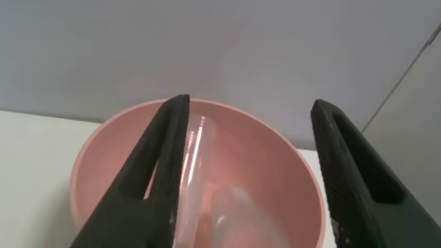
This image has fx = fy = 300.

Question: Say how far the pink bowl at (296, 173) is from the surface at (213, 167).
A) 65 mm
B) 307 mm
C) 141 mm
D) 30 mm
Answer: A) 65 mm

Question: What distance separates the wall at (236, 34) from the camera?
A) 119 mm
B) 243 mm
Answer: B) 243 mm

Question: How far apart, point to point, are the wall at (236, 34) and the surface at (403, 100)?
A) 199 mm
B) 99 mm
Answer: A) 199 mm

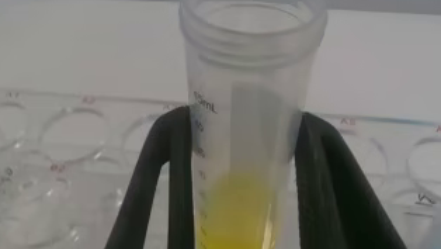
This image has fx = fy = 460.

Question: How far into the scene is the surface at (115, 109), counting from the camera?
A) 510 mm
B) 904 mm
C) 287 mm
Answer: C) 287 mm

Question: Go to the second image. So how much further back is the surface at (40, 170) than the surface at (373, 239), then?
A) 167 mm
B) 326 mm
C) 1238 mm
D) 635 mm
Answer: A) 167 mm

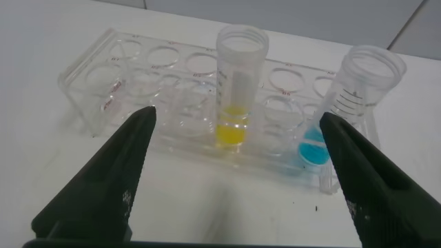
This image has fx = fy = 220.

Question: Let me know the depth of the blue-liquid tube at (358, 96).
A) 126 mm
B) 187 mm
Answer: A) 126 mm

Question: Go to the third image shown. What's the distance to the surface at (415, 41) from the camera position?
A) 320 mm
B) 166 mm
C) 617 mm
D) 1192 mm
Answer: A) 320 mm

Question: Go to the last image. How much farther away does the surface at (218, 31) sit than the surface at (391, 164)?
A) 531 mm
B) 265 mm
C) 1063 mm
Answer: B) 265 mm

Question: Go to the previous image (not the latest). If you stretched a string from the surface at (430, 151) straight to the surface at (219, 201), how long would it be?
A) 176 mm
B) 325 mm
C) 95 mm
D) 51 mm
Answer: A) 176 mm

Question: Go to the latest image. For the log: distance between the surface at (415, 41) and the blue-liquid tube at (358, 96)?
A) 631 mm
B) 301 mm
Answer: B) 301 mm

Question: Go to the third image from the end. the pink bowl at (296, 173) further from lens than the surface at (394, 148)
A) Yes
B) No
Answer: B) No

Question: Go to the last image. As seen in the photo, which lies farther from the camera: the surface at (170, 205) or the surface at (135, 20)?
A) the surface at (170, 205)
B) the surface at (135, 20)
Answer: B) the surface at (135, 20)

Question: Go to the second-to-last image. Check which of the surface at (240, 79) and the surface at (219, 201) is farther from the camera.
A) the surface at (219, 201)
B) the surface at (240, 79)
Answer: A) the surface at (219, 201)

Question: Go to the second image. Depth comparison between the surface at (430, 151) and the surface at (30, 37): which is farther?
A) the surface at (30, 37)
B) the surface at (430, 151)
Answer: A) the surface at (30, 37)

